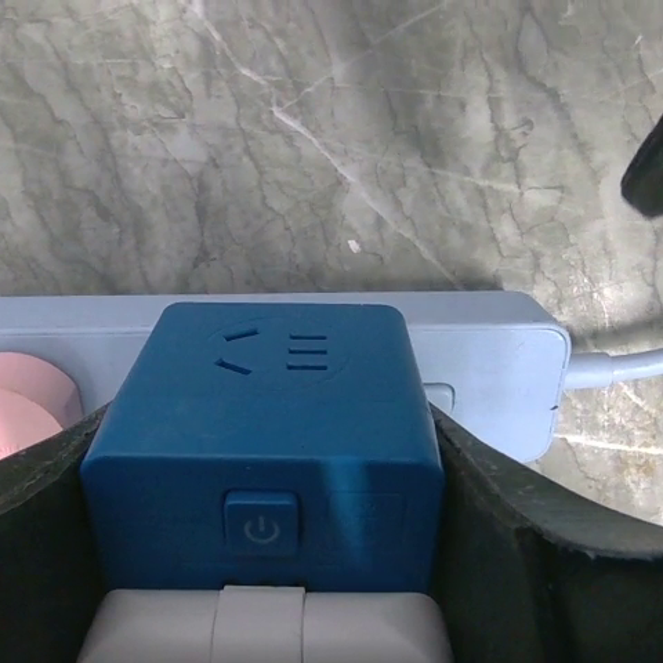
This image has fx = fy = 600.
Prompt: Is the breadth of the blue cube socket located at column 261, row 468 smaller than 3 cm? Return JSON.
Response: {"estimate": false}

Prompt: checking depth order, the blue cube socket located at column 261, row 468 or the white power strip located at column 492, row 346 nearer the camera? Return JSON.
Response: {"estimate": "blue cube socket"}

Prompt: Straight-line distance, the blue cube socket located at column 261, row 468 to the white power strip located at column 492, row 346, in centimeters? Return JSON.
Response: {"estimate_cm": 8.4}

